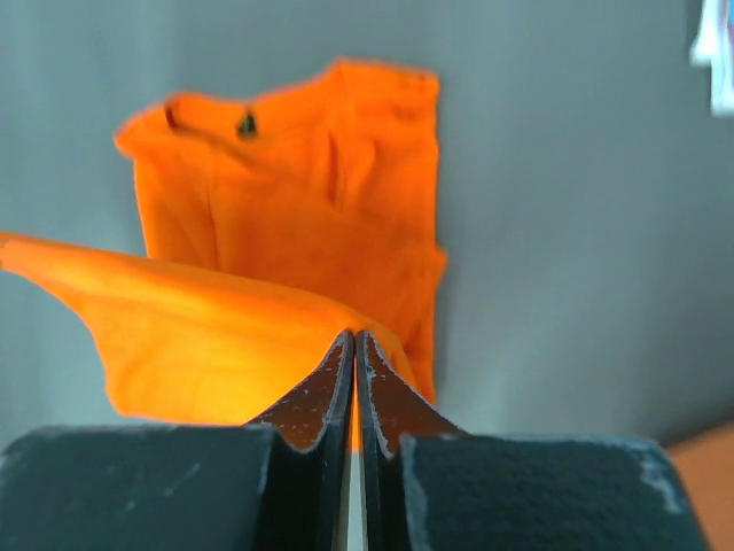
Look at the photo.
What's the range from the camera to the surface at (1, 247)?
~21.2 centimeters
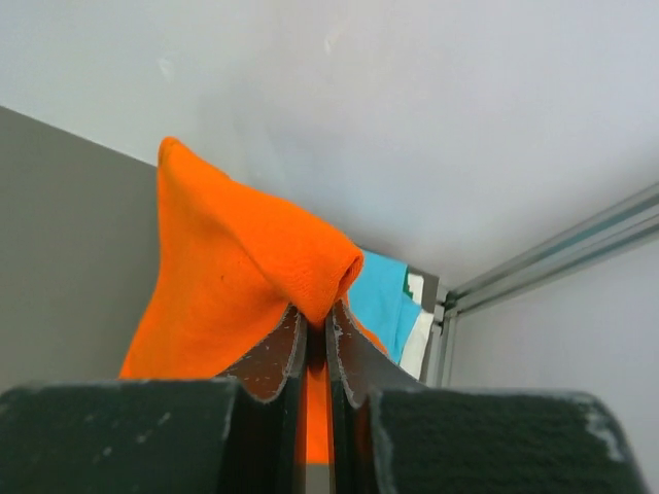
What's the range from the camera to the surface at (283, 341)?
~10.0 centimeters
